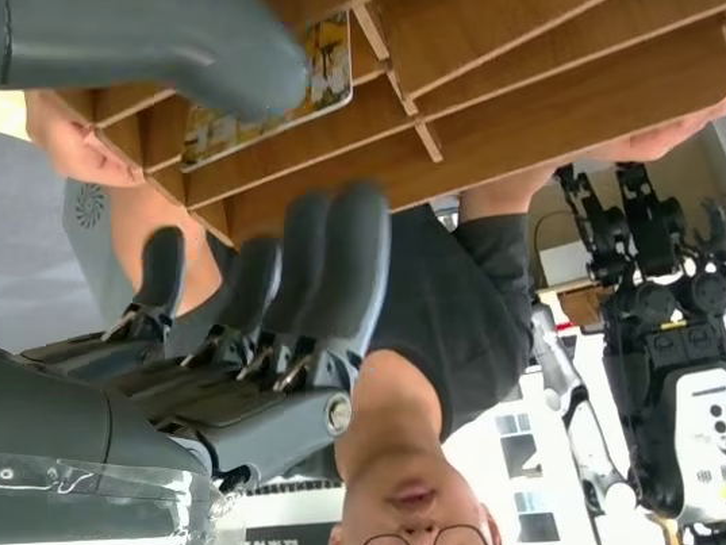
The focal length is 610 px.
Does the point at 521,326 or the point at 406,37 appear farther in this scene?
the point at 521,326

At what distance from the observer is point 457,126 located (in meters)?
0.24

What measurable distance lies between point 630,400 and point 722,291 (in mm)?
396

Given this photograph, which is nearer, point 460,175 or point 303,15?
point 303,15

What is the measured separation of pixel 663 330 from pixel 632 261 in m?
0.22

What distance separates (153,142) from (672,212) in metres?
1.93

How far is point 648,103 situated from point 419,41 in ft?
0.27

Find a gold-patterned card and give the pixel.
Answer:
[323,77]

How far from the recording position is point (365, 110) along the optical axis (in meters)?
0.22

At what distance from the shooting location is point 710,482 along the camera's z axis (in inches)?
64.75

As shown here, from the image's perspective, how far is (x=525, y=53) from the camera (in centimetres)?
19.9

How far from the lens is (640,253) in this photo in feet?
6.15

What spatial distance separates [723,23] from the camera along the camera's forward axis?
20.0 cm

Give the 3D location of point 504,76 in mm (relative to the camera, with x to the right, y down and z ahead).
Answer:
(45, -64, 200)

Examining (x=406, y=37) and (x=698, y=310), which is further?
(x=698, y=310)

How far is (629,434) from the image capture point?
5.864 ft

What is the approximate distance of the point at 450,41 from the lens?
181mm

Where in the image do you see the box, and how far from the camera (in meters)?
(560, 57), 0.194 meters

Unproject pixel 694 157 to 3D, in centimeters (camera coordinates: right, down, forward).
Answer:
(113.9, -40.1, 221.7)
